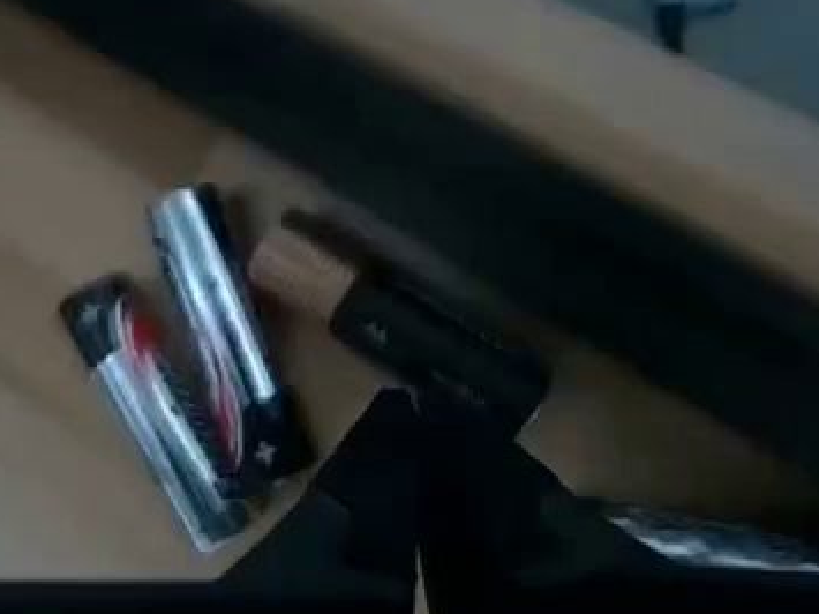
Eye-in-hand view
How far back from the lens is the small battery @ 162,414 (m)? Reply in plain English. Roughly 0.122 m from the viewpoint.
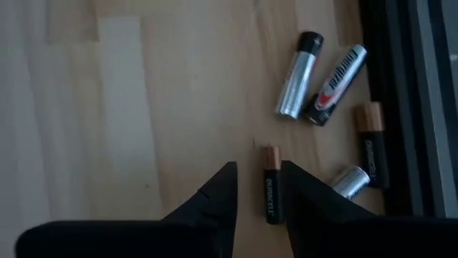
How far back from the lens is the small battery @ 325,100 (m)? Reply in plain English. Roughly 0.126 m from the viewpoint.
